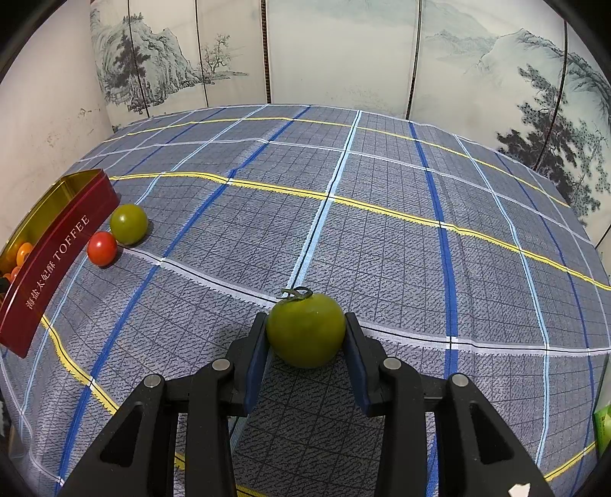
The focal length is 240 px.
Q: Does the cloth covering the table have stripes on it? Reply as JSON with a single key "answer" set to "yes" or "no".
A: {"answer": "yes"}
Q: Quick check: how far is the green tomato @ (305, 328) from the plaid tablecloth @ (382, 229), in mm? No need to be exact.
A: 114
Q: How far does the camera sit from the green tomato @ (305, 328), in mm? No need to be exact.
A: 95
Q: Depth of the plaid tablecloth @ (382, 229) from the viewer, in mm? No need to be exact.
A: 176
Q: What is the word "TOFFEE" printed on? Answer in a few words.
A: The side of the dark red box
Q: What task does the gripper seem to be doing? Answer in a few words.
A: Picking up small tomatoes
